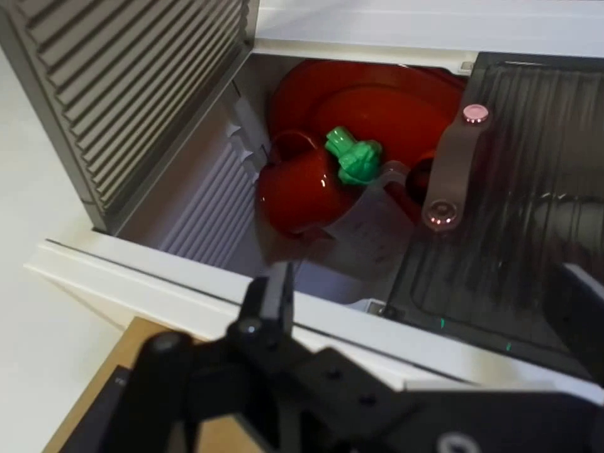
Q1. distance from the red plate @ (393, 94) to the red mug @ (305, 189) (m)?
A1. 0.135 m.

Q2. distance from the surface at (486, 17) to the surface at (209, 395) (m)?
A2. 0.327 m.

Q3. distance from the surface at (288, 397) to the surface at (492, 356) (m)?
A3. 0.136 m.

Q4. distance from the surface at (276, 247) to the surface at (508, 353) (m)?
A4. 0.385 m.

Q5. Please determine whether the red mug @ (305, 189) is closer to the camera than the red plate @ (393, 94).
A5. No.

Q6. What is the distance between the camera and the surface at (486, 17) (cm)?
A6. 32.7 cm.

